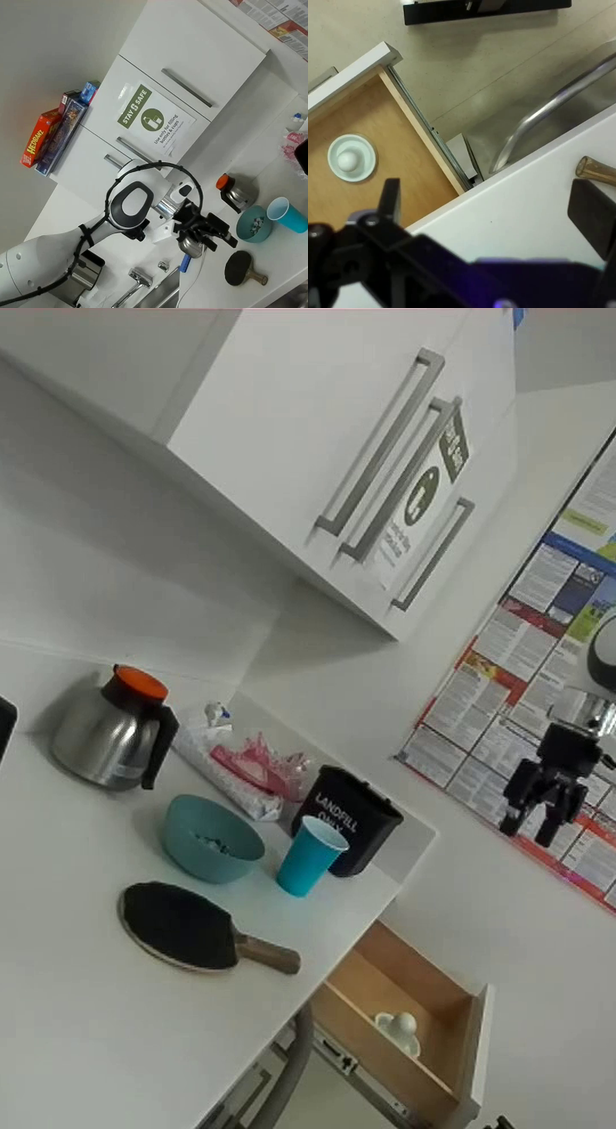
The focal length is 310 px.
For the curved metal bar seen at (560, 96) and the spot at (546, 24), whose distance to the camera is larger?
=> spot at (546, 24)
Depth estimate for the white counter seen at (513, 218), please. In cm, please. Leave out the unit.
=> 51.1
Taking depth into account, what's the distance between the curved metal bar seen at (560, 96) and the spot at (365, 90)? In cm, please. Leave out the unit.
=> 36.4
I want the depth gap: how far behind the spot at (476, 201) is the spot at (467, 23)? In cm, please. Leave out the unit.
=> 84.1
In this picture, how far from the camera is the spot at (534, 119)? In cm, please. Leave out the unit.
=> 56.0
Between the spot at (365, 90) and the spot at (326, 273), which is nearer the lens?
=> spot at (326, 273)
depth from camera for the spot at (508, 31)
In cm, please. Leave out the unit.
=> 135.9
